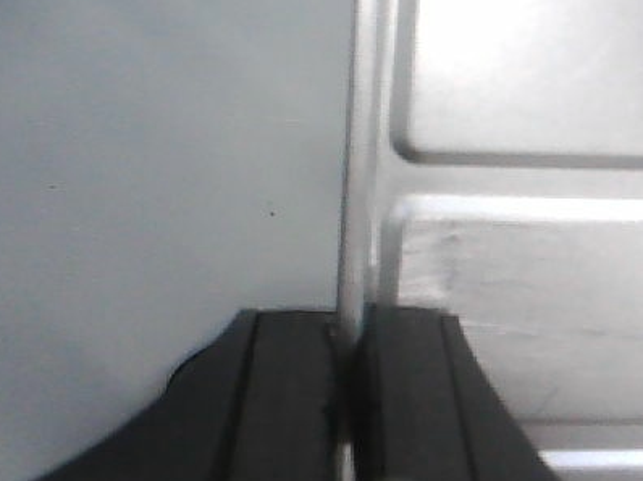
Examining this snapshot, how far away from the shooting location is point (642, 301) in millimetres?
138

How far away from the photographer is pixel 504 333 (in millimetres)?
138

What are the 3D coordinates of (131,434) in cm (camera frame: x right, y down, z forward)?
(-1.9, 1.9, 8.0)

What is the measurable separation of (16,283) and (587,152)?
39.11 inches

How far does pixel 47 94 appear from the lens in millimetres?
1012

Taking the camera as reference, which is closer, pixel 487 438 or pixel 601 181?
pixel 487 438

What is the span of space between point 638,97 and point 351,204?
5.2cm

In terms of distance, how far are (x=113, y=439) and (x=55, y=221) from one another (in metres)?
0.996

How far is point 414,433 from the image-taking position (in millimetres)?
84

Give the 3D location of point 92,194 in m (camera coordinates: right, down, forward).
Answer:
(-0.292, -0.059, 1.022)

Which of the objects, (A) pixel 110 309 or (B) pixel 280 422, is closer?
(B) pixel 280 422

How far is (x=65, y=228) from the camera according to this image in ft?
3.356

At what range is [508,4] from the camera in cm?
12.1

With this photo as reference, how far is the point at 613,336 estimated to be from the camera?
0.138m

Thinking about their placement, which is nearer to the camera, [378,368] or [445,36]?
[378,368]

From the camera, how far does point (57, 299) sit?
1026 millimetres

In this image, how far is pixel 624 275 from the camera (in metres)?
0.136

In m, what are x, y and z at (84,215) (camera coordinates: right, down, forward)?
(-0.302, -0.032, 1.024)

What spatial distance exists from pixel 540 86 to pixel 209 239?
3.040ft

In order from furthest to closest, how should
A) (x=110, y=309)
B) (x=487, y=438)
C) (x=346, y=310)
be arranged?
(x=110, y=309) > (x=346, y=310) > (x=487, y=438)

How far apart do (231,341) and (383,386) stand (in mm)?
22

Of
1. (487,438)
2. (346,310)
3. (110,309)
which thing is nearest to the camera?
(487,438)
